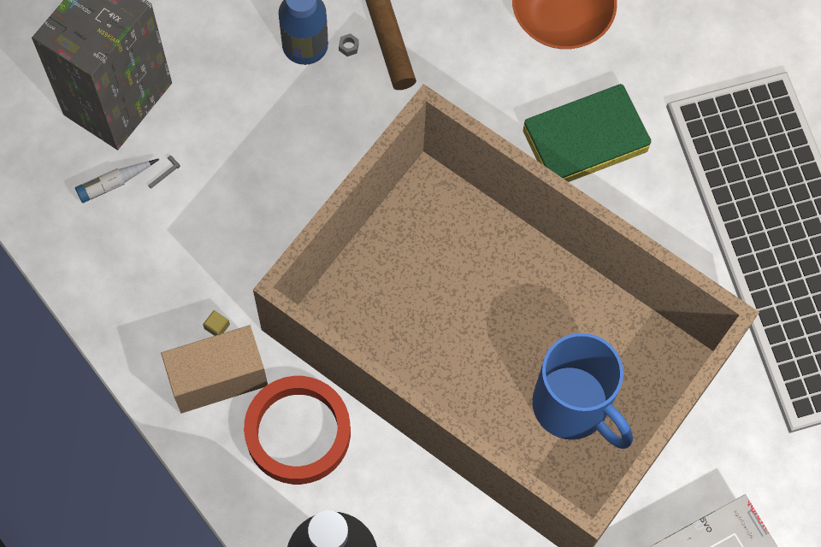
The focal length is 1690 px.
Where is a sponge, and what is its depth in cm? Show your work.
Pixel: (587, 134)
Edges: (574, 101), (599, 169)
Size in the image = √((599 - 574)² + (169 - 101)²) = 72 px
Physical size ≈ 7.6 cm
Distance from the camera = focal length · physical size / size in the image = 1690 · 7.6 / 72 = 178.4 cm
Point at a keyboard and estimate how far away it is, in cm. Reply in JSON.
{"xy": [764, 223], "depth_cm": 167.1}
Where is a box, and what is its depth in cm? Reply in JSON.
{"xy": [104, 64], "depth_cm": 155.7}
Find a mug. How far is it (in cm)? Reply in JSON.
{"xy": [581, 385], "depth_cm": 162.1}
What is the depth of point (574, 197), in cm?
156.5
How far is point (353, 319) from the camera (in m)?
1.64
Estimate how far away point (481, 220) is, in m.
1.68
